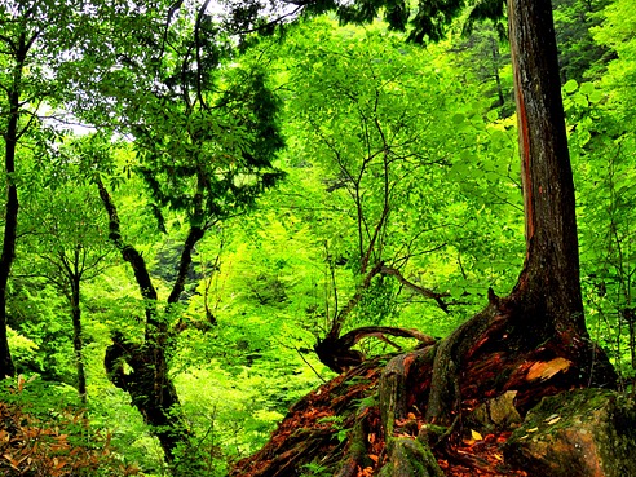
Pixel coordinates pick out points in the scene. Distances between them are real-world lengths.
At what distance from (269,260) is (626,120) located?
5814 mm

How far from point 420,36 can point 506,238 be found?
117 inches

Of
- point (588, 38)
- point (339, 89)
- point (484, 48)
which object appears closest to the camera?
point (339, 89)

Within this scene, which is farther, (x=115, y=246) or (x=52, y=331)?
(x=52, y=331)

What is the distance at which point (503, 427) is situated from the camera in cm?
286

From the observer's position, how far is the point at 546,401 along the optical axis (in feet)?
8.97

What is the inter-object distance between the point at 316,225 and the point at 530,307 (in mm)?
5496

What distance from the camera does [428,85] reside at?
7225 mm

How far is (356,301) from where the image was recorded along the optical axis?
267 inches

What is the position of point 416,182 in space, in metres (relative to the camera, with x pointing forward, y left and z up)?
(7.98, -1.62, 0.91)

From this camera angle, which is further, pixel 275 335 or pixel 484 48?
pixel 484 48

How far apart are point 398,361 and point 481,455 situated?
0.84 metres

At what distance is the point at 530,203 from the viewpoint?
3.36m

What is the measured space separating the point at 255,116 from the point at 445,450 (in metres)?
5.52

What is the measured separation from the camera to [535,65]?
340 cm

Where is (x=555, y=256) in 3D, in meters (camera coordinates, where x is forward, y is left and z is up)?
(3.21, -1.54, -0.12)

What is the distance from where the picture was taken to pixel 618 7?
48.0 ft

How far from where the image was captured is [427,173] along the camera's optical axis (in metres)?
7.92

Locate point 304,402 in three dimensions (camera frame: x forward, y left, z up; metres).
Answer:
(4.41, 0.13, -1.54)

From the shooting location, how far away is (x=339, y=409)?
3.73 m

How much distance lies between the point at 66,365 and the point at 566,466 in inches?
565

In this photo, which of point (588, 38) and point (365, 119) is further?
point (588, 38)

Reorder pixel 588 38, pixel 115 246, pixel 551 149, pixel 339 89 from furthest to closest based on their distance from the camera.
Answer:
pixel 588 38 → pixel 115 246 → pixel 339 89 → pixel 551 149
